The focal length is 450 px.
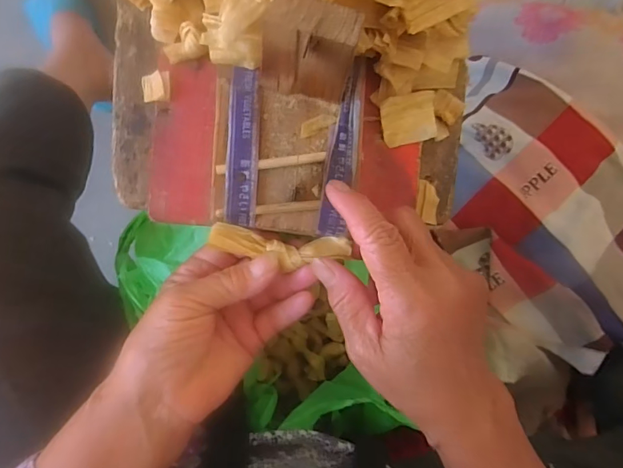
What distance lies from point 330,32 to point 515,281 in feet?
1.364

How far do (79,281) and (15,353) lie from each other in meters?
0.077

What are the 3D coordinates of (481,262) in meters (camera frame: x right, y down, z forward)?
(0.205, 0.034, 0.537)

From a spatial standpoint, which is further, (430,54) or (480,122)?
(480,122)

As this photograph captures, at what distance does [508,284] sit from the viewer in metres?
0.514

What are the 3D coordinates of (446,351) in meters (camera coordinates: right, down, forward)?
(0.069, 0.060, 0.229)

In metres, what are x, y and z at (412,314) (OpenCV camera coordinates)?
(0.050, 0.040, 0.220)

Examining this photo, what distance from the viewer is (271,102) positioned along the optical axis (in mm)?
261

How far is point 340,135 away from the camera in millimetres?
259

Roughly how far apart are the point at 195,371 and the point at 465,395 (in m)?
0.151

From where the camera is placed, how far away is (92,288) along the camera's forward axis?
0.398 m

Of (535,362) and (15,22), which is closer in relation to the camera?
(535,362)

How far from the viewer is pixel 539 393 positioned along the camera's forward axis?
0.636 metres

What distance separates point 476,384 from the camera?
0.244 meters

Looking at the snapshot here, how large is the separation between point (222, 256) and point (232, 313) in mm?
39

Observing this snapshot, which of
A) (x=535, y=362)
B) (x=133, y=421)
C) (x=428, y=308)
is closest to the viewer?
(x=428, y=308)

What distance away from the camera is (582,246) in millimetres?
504

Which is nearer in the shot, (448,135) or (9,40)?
(448,135)

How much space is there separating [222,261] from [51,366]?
0.556 feet

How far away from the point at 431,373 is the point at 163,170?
19.8 cm

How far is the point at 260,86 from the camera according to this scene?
0.850ft

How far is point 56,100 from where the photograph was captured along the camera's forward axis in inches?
17.89

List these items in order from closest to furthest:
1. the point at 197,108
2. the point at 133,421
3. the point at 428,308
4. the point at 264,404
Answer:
the point at 428,308, the point at 133,421, the point at 197,108, the point at 264,404
